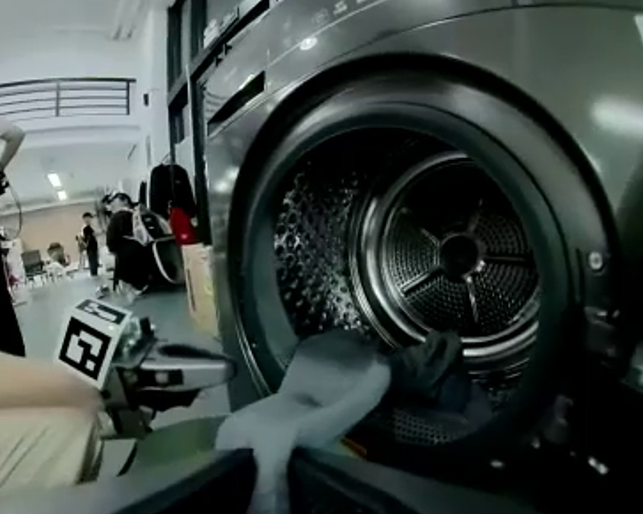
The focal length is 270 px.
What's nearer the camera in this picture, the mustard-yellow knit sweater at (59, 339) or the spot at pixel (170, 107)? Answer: No mustard-yellow knit sweater in this image.
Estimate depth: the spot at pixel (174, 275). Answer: 222.6 cm.
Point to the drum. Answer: (457, 254)
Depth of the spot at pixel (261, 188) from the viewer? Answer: 36.7 cm.
